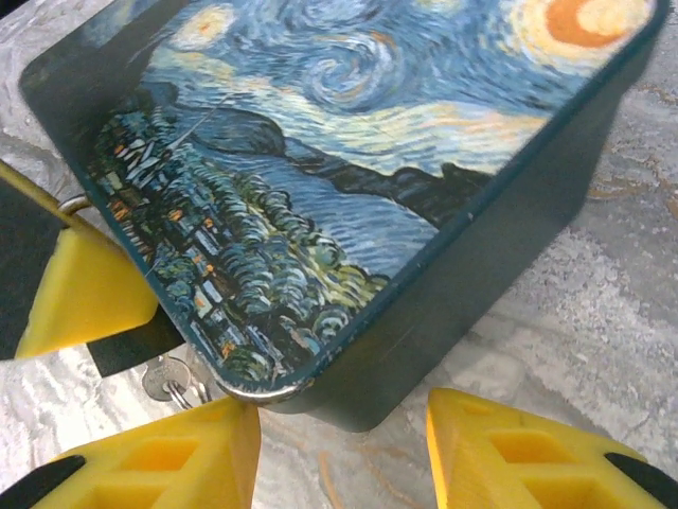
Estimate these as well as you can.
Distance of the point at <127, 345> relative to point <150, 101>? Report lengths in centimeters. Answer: 6.9 cm
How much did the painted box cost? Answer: The photo can't show that.
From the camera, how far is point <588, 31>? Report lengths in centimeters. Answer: 8.2 cm
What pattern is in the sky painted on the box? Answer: The sky is painted with swirling brushstrokes and glowing round shapes.
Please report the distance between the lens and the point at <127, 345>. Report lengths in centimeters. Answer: 12.1 cm
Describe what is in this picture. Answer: A dark green box with a painted night landscape on top sits on a grey, marbled surface, with yellow gripper fingers in front and something silver and key-like beside it.
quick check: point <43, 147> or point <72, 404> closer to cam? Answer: point <72, 404>
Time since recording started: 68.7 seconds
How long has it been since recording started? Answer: 68.7 seconds
